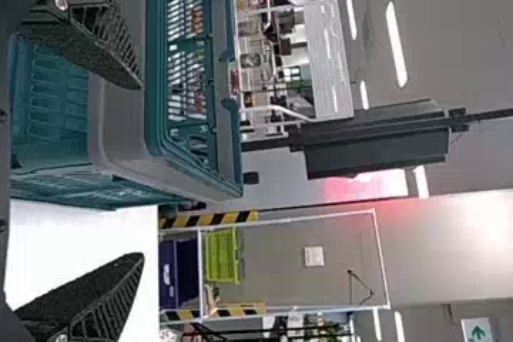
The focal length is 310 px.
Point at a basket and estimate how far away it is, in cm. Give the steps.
Pixel: (223, 238)
Edge pixels: (222, 231), (222, 281)
Apparent size = 281 - 231 = 50 px
Real size ≈ 29.8 cm
Distance from the camera = focal length × real size / apparent size = 310 × 29.8 / 50 = 184.8 cm
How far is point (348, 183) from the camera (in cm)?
225.4
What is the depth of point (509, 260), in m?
1.963
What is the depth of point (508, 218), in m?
2.016
